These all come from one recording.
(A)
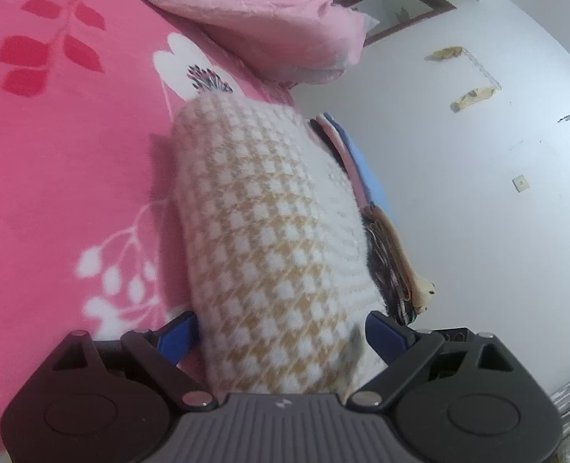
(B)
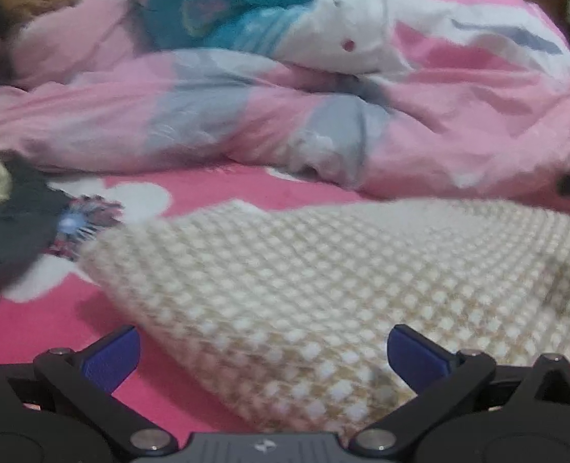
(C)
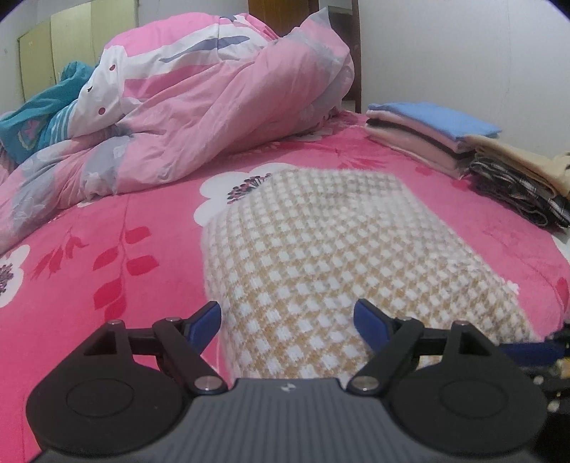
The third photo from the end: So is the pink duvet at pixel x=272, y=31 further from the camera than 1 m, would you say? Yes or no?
no

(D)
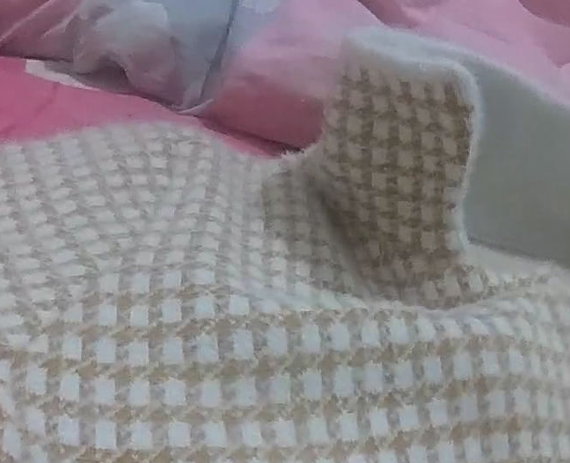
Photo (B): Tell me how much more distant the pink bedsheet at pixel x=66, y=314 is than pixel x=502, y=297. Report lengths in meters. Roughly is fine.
Roughly 0.05 m.

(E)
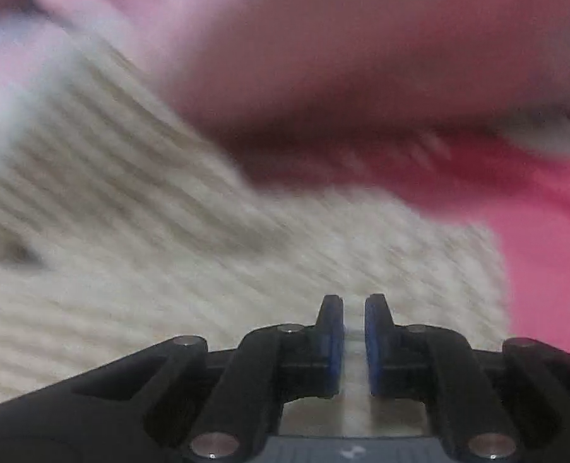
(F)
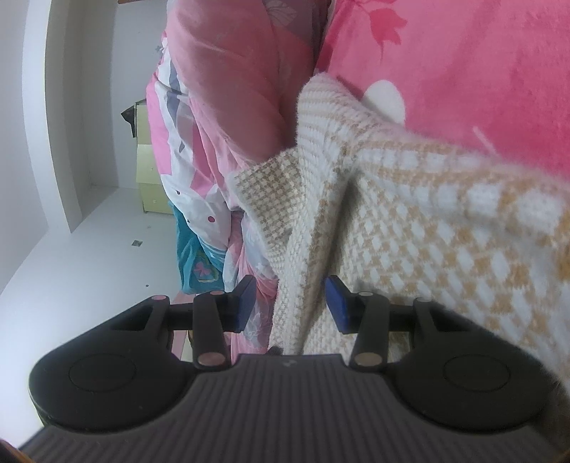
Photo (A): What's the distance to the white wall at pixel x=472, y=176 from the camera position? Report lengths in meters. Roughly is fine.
Somewhere near 1.33 m.

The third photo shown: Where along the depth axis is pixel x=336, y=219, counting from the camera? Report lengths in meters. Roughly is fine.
I'd estimate 0.22 m.

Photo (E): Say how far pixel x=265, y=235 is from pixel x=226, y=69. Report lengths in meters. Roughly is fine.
It comes to 0.07 m.

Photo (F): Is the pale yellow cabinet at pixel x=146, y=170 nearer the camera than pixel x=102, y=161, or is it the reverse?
That would be the pale yellow cabinet at pixel x=146, y=170.

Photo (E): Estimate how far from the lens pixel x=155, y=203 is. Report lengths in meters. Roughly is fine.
I'd say 0.20 m.

